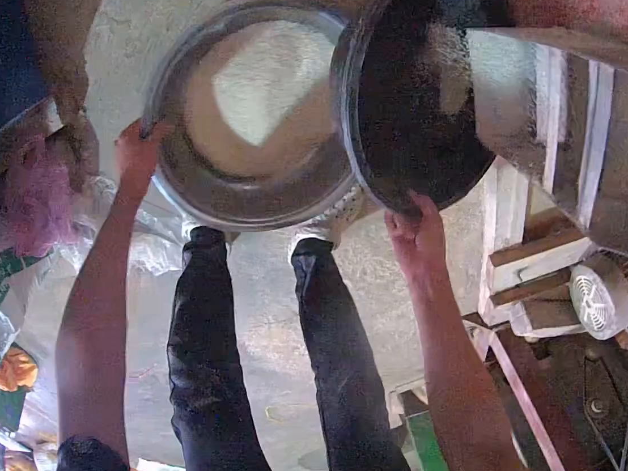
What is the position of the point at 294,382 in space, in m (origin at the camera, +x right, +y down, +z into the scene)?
(-0.099, 0.616, 1.375)

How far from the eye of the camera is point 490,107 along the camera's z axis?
436 millimetres

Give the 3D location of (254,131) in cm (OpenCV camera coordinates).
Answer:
(-11.5, -19.2, 62.6)

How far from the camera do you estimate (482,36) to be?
1.273ft

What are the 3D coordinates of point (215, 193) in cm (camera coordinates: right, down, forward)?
(-19.4, -8.2, 65.8)

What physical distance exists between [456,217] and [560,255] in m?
0.37

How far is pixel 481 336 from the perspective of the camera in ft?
4.07

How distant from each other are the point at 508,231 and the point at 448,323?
0.61 meters

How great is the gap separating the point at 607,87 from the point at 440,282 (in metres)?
0.34

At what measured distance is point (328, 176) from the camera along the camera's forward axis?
71.1 cm

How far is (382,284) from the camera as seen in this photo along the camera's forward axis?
1046mm

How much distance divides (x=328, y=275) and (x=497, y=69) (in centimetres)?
49.4

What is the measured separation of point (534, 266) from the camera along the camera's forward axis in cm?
88.7

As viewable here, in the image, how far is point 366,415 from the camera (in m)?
0.46

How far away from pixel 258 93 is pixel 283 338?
0.84 m

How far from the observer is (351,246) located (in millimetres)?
952

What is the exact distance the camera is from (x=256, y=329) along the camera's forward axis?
1123mm
